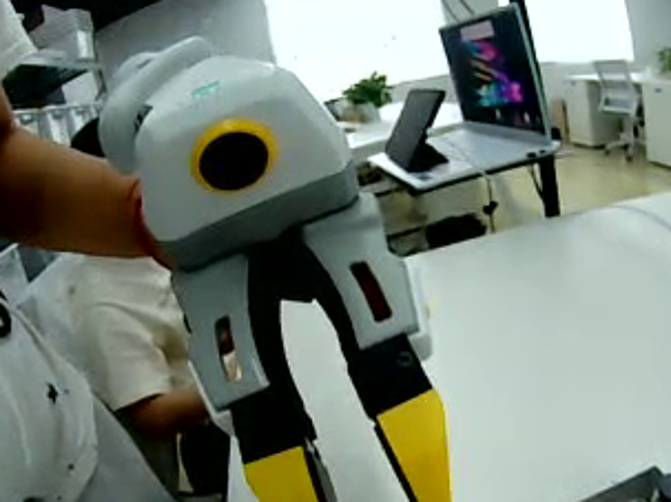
1. Where along the depth axis is the surface at <313, 27>, counting from the camera (m)?
3.94
2. Where along the depth axis is the surface at <156, 3>, counting from the camera (m)?
3.74
3. Where along the depth axis is the surface at <408, 51>, counting from the camera (m)?
4.04
4. Where along the depth axis is the surface at <649, 29>, counting from the camera (m)?
3.80
5. Where along the depth axis is the surface at <52, 124>, counting from the camera (m)?
1.90
6. Where along the depth axis is the surface at <40, 118>, counting from the camera (m)?
1.78
7. Compute the depth of the surface at <255, 213> in camera coordinates. [m]
0.17
8. What's the spatial distance between the surface at <649, 29> and the surface at <156, 3> (m)?
4.86
